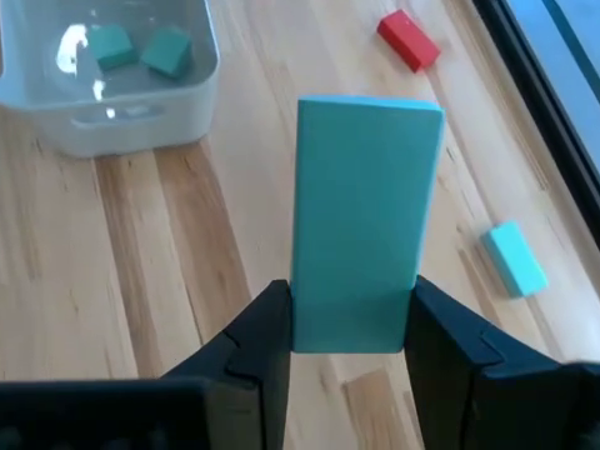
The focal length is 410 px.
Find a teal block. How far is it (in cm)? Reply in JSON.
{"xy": [366, 138], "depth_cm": 8.0}
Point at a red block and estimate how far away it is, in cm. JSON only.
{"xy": [403, 35], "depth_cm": 39.3}
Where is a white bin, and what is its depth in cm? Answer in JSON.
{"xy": [119, 111], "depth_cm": 26.9}
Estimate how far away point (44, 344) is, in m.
0.272
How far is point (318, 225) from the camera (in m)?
0.087
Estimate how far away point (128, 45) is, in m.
0.332
